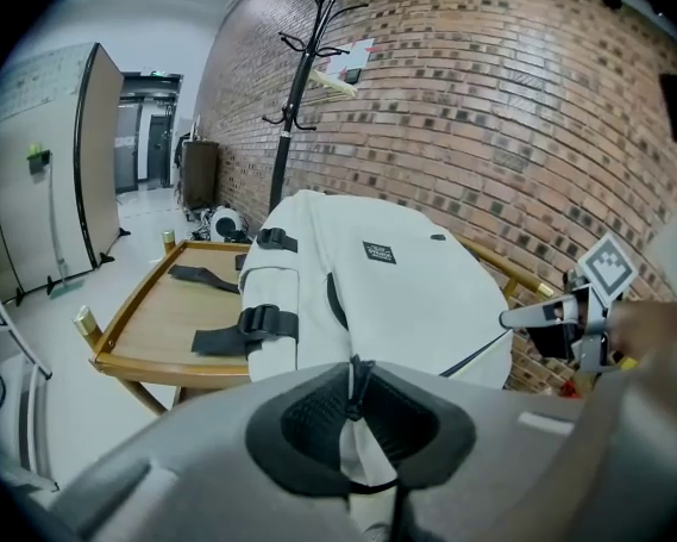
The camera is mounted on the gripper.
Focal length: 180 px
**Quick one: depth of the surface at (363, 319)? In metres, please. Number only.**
0.154

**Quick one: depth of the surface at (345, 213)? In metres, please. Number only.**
0.274

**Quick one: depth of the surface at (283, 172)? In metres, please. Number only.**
0.726

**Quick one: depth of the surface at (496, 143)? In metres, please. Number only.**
0.420

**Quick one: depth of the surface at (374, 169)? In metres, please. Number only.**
0.768

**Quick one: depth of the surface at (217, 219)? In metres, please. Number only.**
1.564

